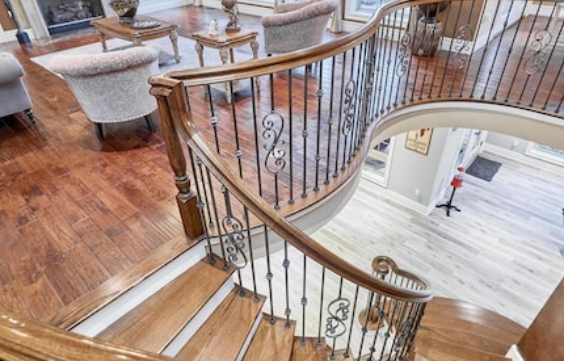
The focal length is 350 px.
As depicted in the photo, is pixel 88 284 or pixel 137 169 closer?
pixel 88 284

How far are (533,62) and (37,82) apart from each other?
5853mm

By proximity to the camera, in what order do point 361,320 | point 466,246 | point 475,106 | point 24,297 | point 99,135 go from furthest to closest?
1. point 466,246
2. point 361,320
3. point 475,106
4. point 99,135
5. point 24,297

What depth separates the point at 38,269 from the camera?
6.24ft

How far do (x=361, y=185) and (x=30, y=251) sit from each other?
5.88 metres

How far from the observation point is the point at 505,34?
17.1ft

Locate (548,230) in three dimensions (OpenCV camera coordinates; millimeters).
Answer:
(4717, 868, 6190)

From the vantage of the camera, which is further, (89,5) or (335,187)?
(89,5)

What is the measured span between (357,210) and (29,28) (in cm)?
662

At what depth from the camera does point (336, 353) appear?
2605mm

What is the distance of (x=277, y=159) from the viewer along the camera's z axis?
199 cm

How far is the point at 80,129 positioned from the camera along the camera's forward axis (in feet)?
10.5

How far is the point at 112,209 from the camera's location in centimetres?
229

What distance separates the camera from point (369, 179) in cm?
699

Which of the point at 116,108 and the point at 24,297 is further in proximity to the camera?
the point at 116,108

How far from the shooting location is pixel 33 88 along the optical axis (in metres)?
4.05

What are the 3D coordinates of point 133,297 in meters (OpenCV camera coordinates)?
(-0.75, 0.59, 1.79)

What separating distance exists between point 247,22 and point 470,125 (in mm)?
4329

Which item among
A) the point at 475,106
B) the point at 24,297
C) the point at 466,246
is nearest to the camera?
the point at 24,297

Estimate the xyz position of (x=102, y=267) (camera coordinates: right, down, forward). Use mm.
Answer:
(-970, 466, 1908)

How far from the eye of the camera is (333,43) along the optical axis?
1.79 metres

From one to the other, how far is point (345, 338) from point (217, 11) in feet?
21.7

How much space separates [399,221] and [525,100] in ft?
10.5
